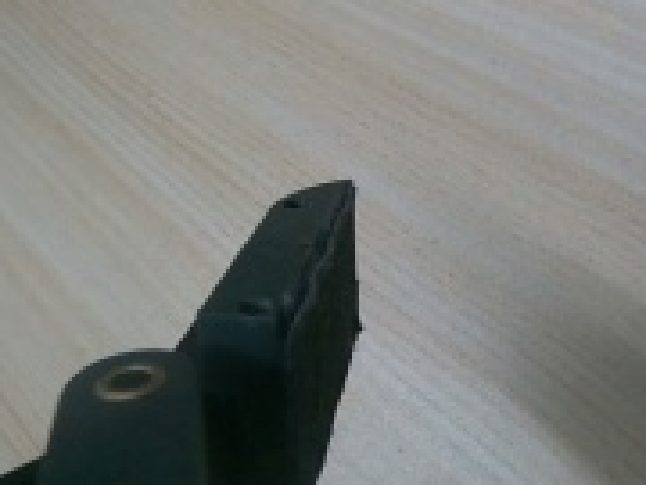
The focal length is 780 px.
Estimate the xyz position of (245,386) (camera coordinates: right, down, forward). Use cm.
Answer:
(-0.6, 1.3, 7.3)

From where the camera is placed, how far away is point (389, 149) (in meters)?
0.157

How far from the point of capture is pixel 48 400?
18.6 centimetres

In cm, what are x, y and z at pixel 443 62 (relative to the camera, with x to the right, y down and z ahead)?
(2.5, -3.7, 15.6)

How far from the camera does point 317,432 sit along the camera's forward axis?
0.270 ft

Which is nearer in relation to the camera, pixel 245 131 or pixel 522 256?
pixel 522 256

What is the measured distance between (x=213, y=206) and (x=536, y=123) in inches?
2.93

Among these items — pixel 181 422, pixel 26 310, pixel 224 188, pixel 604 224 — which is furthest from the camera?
pixel 26 310

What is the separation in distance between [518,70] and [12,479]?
0.363ft

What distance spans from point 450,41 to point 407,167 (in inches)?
1.11

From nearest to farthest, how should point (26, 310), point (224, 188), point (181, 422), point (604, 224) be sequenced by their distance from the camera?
point (181, 422)
point (604, 224)
point (224, 188)
point (26, 310)

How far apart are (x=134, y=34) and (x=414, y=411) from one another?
128 mm

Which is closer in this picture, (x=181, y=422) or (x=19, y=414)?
(x=181, y=422)

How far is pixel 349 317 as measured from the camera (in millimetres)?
98

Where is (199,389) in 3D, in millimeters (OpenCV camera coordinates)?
(-10, 12, 70)

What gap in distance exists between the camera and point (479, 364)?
13.4cm

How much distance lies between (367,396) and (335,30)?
0.081 meters

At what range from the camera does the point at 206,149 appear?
18.5cm

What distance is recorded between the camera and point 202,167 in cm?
18.3

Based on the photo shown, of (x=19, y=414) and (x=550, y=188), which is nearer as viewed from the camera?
(x=550, y=188)

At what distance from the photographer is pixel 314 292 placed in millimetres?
79

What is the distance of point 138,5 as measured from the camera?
214mm
